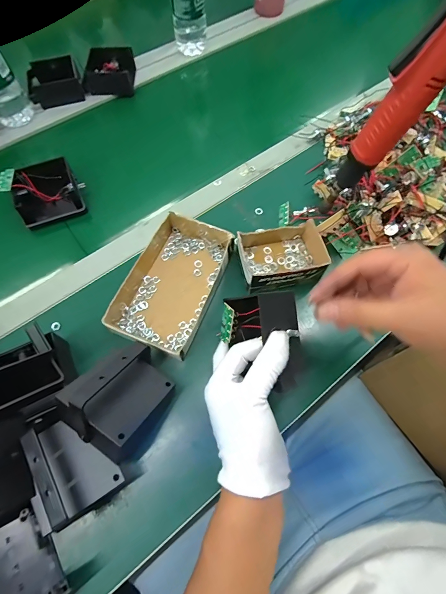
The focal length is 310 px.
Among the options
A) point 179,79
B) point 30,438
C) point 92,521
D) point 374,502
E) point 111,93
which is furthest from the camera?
point 179,79

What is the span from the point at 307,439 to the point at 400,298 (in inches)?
12.91

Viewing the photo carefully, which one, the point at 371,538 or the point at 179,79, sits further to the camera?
the point at 179,79

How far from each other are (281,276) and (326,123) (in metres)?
0.346

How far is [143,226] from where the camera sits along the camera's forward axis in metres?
0.461

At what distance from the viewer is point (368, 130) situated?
0.289 m

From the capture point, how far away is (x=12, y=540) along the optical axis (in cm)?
28.7

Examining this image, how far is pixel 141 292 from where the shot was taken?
410mm

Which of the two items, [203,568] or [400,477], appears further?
[400,477]

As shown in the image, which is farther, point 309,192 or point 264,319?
point 309,192

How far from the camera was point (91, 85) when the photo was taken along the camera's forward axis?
1.880ft

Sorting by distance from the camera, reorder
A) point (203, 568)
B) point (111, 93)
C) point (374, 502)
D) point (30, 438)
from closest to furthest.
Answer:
point (203, 568) < point (30, 438) < point (374, 502) < point (111, 93)

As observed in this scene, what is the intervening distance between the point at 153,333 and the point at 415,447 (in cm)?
46.0

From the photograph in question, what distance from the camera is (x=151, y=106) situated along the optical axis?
0.659 meters

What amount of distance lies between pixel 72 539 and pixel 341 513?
34.0cm

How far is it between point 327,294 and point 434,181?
29.7 centimetres

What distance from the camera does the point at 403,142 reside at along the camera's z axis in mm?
458

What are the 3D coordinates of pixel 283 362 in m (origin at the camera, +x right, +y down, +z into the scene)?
(0.052, 0.057, 0.264)

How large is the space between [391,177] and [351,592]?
1.521 ft

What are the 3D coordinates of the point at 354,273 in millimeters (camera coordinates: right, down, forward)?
(111, -20, 260)

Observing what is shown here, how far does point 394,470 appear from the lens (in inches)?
18.47

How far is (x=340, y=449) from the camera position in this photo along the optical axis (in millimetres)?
482

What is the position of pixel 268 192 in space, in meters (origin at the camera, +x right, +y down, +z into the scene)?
(0.072, -0.167, 0.489)
